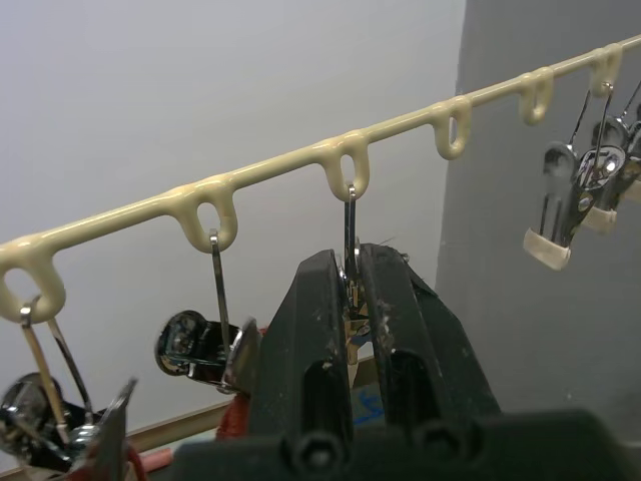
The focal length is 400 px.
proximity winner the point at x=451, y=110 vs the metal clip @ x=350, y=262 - The metal clip @ x=350, y=262.
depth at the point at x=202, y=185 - 10.7 cm.
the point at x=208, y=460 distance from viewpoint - 5.0 cm.
